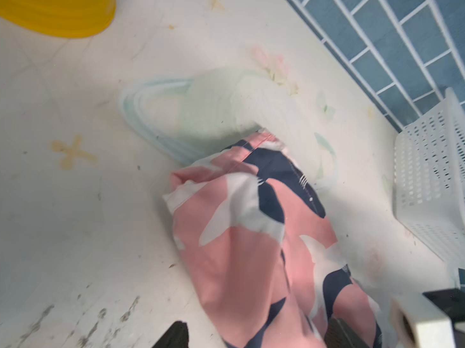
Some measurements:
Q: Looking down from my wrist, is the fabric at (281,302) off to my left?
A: No.
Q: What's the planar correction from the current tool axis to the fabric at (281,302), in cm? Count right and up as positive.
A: 1.4, -3.9
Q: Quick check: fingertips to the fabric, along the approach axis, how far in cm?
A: 3.8
